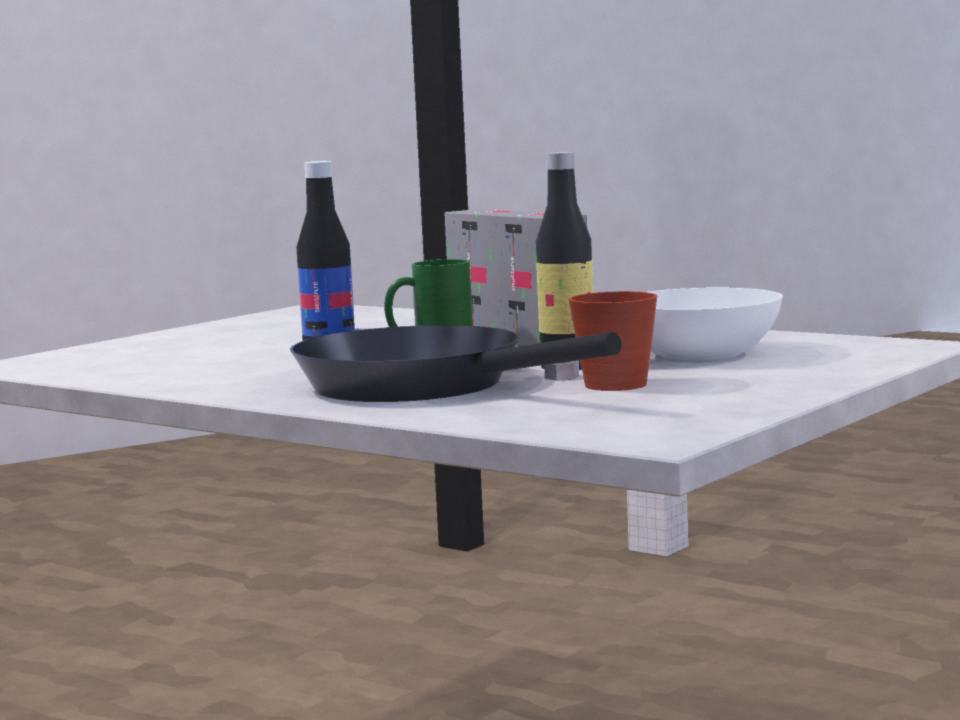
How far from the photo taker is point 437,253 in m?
3.438

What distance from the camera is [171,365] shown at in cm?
188.0

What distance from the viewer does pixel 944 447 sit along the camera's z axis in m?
4.294

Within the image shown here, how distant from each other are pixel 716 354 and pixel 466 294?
0.306 m

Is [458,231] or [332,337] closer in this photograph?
[332,337]

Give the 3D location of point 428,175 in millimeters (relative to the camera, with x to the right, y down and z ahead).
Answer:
(-110, -393, 3420)

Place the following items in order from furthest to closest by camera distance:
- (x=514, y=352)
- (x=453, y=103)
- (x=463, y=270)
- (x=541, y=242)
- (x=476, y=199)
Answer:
(x=476, y=199)
(x=453, y=103)
(x=463, y=270)
(x=541, y=242)
(x=514, y=352)

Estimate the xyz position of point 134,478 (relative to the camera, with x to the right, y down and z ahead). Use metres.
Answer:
(-0.943, 0.323, 4.378)

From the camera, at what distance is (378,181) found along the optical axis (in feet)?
16.704

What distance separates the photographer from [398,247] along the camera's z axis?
515.3 cm

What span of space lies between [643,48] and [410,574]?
2714 millimetres

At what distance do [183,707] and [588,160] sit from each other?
3165mm

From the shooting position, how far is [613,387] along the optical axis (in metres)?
1.589

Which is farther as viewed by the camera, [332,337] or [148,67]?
[148,67]

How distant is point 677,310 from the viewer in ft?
5.505

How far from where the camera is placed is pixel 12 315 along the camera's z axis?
15.069ft

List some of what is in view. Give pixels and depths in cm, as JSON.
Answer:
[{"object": "bowl", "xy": [711, 325], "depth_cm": 167.9}, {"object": "pan", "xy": [429, 371], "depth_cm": 156.9}]

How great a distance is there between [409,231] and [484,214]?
3.254m
